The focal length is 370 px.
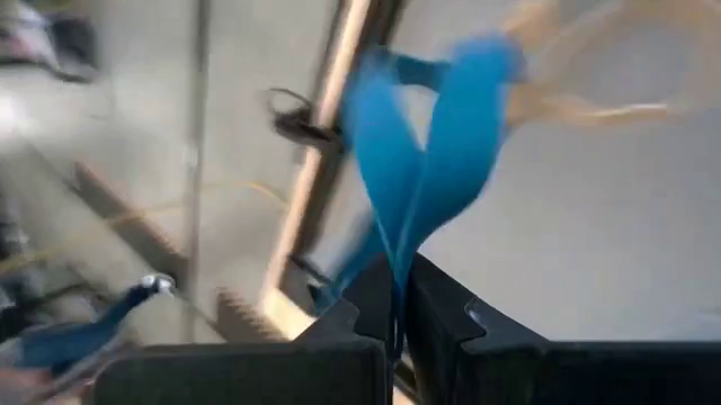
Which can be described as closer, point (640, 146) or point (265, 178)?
point (640, 146)

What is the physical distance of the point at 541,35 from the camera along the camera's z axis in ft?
0.73

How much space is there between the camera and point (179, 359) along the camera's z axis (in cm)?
3.6

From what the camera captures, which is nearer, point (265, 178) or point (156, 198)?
point (265, 178)

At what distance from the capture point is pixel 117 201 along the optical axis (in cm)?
285.2

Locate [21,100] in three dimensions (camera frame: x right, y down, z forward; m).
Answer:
(-2.885, -0.891, 3.048)

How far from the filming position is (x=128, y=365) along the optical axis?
3.6cm

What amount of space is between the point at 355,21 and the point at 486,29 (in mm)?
96

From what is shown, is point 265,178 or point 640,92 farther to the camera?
point 265,178

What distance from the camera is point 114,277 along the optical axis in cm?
352.2

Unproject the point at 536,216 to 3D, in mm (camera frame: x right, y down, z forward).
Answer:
(127, 8, 266)

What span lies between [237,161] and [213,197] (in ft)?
1.25

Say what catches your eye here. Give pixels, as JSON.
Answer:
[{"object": "blue rubber band", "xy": [419, 169]}, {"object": "tan strand", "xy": [586, 107]}]

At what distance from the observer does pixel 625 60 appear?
206 mm

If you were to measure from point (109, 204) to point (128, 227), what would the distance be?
0.884 ft

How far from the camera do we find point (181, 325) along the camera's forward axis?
3063 mm

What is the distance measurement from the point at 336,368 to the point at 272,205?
5.975 feet

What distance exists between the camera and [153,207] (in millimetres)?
2554
